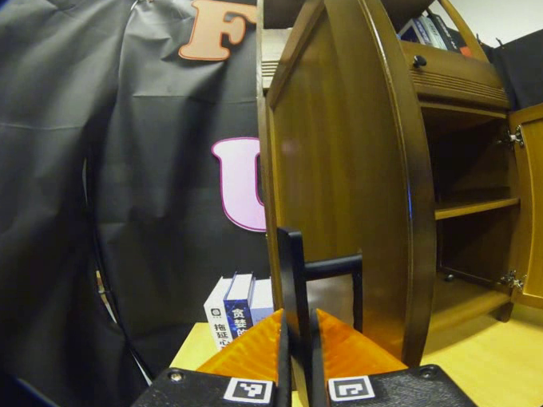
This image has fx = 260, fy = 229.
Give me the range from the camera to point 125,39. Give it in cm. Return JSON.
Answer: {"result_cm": 50.9}
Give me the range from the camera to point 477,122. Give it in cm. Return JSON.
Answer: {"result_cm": 42.2}
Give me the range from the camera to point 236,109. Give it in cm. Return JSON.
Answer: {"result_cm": 67.2}
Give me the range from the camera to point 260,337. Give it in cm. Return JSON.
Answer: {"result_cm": 10.8}
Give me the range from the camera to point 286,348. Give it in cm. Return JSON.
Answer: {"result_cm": 9.7}
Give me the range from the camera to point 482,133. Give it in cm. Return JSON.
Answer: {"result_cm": 44.7}
